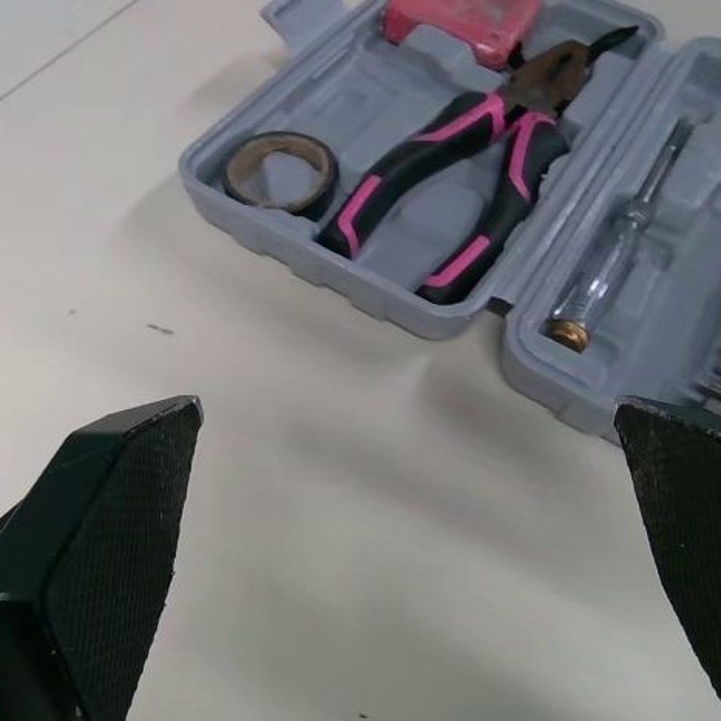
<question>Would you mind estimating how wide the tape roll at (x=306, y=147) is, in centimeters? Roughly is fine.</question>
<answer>4 cm</answer>
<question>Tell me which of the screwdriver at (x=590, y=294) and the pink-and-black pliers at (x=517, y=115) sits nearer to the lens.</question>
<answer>the screwdriver</answer>
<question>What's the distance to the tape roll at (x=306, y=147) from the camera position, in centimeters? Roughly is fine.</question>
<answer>23 cm</answer>
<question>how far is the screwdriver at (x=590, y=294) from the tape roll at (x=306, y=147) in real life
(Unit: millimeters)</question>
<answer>117 mm</answer>
